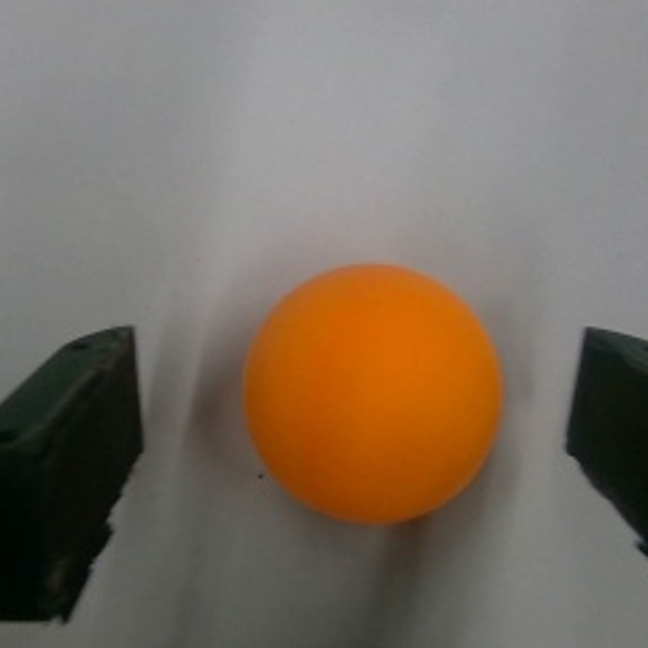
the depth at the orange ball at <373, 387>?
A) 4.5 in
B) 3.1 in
B
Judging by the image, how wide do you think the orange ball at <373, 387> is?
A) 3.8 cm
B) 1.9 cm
A
